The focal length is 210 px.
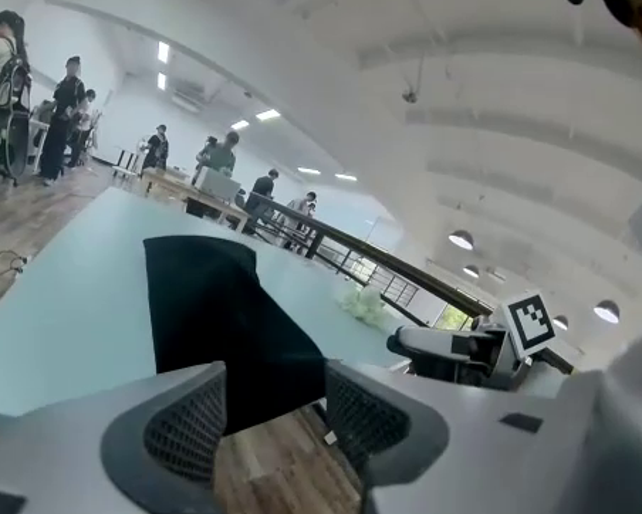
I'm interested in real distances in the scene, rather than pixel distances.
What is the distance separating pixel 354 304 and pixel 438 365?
1.436 feet

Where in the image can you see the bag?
(223, 313)

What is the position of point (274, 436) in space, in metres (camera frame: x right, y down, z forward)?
(-0.180, 0.863, 0.825)

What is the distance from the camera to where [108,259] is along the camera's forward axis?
21.4cm

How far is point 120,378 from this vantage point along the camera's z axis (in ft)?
0.352

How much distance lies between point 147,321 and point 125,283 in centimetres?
7.7

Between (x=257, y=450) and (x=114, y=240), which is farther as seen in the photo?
(x=257, y=450)

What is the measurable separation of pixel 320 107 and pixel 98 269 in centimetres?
327.5

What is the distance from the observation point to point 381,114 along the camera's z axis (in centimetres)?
339.5

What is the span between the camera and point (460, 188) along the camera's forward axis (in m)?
4.523

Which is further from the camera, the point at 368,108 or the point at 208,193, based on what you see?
the point at 368,108

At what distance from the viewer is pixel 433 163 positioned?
4540mm

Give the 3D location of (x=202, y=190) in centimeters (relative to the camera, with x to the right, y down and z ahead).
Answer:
(-119.1, -69.6, 191.8)

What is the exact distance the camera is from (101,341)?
11.9cm

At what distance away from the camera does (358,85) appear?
9.471ft

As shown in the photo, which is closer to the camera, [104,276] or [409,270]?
[104,276]

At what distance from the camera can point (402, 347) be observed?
0.238 metres

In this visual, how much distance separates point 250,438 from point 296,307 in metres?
0.785
